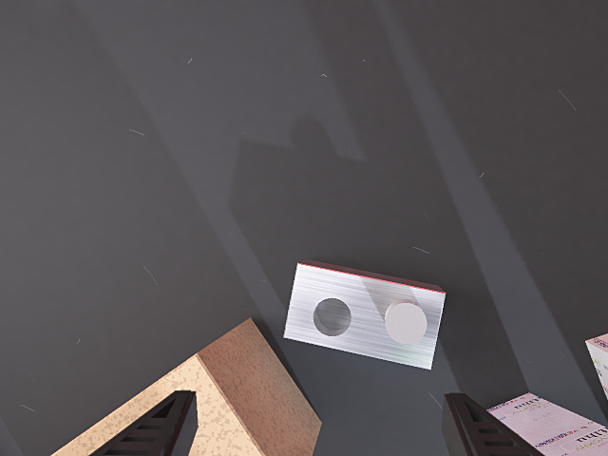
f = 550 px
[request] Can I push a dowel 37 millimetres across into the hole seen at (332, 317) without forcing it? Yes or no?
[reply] no
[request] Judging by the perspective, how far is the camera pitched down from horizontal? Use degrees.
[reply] 82°
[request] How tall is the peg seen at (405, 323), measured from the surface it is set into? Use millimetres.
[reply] 13 millimetres
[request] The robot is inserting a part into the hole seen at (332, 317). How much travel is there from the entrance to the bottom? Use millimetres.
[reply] 16 millimetres
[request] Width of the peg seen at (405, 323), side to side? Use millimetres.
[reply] 17 millimetres
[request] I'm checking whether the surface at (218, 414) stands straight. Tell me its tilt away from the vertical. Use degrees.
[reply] 90°
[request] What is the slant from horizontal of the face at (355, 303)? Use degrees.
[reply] 0°
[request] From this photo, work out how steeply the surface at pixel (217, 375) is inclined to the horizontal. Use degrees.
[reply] 89°
